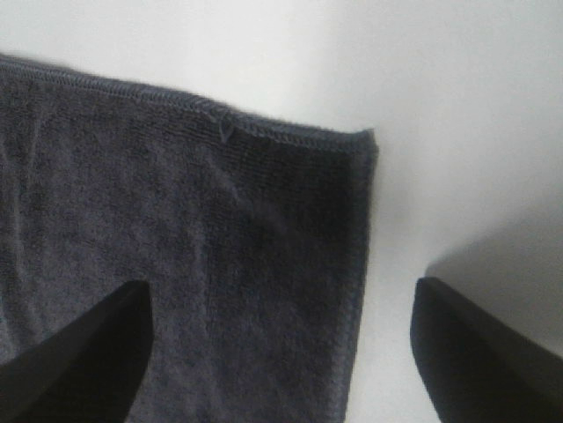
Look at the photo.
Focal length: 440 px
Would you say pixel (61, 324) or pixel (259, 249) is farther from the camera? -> Pixel (61, 324), by depth.
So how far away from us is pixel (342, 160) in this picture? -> Looks like 0.131 meters.
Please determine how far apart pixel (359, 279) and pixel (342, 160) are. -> Around 0.038 meters.
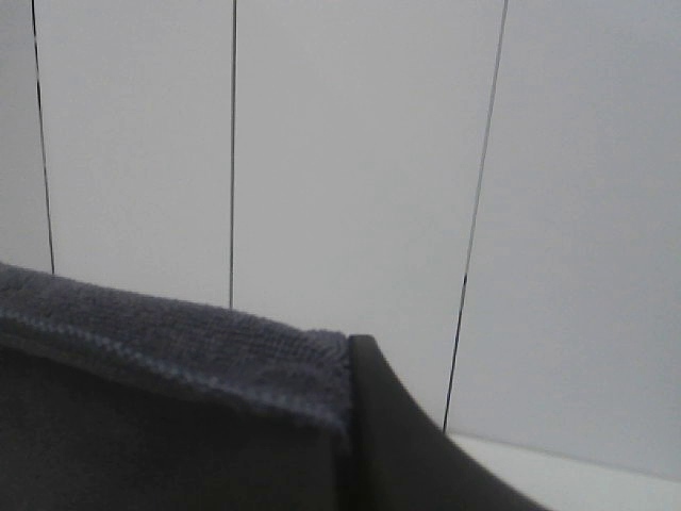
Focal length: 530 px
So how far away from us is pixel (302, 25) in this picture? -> Looks like 0.595 meters.
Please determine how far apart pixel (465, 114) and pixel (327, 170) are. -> Around 0.170 meters.
